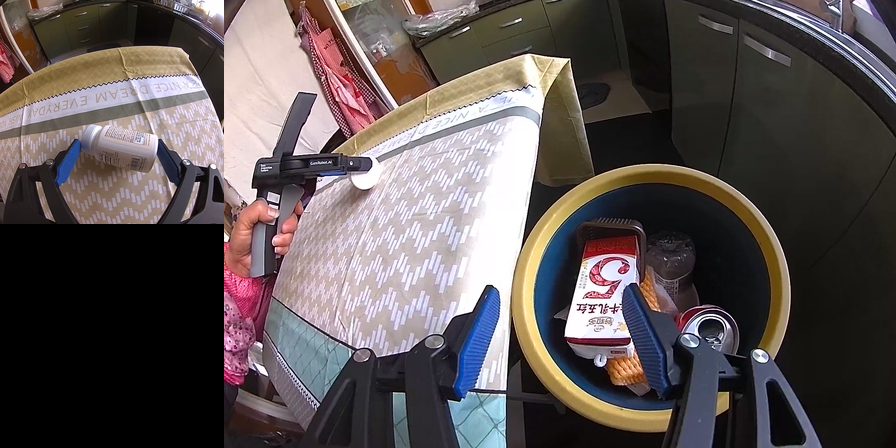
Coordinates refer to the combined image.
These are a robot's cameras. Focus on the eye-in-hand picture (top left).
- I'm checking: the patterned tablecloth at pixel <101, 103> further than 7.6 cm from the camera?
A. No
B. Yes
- B. Yes
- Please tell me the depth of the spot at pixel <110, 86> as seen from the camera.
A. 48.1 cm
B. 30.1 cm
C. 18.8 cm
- C. 18.8 cm
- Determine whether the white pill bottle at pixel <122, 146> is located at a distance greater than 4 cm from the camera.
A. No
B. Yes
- B. Yes
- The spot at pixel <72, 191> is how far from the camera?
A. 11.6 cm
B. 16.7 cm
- A. 11.6 cm
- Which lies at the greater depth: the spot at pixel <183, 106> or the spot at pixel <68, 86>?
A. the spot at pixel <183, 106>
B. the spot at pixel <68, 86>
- B. the spot at pixel <68, 86>
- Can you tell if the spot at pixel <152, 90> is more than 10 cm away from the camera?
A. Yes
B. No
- A. Yes
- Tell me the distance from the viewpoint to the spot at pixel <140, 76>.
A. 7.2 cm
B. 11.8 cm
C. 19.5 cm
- C. 19.5 cm
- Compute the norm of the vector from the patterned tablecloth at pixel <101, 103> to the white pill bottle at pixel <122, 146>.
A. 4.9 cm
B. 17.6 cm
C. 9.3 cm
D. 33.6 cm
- C. 9.3 cm
